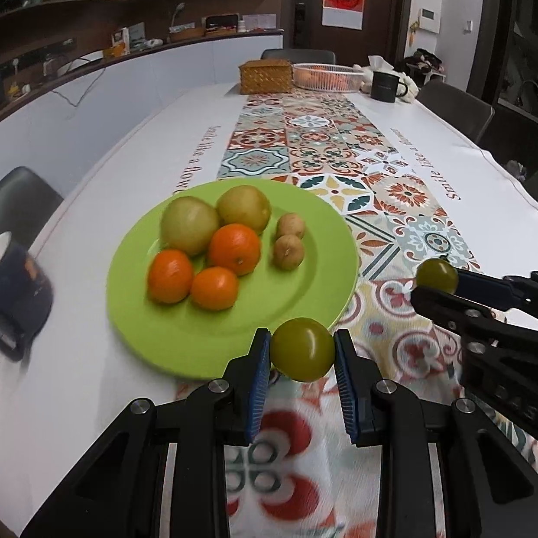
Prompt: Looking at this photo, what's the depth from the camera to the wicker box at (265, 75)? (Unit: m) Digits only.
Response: 0.630

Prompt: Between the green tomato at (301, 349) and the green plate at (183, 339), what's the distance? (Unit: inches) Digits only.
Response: 4.1

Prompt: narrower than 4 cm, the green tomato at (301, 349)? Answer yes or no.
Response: yes

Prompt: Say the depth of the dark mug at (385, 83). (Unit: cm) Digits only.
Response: 64.5

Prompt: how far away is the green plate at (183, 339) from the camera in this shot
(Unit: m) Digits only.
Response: 0.167

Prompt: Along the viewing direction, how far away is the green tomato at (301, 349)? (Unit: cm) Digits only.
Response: 10.4

